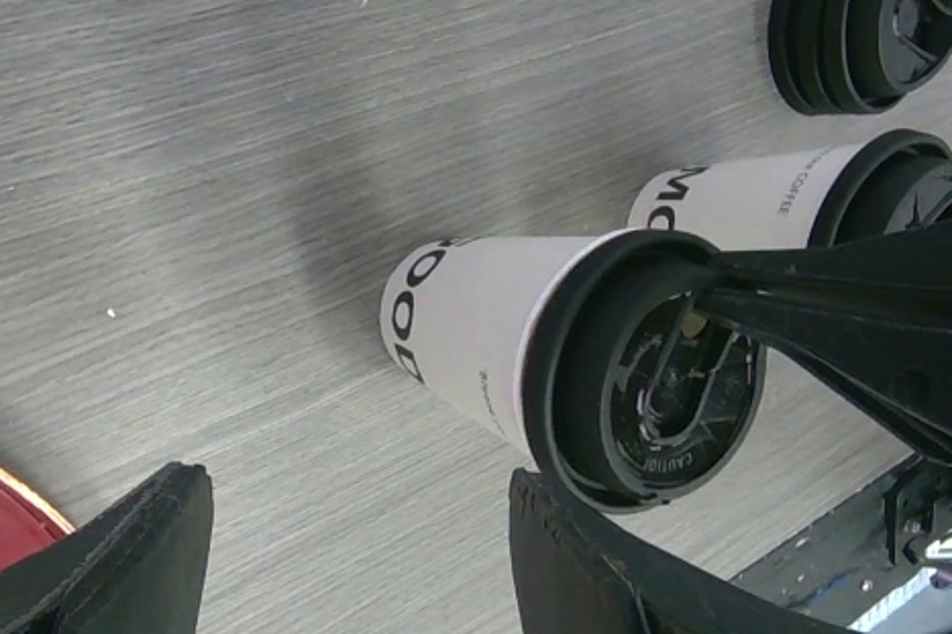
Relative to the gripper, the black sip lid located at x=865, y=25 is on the right.
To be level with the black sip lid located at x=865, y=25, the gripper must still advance twenty-eight centimetres.
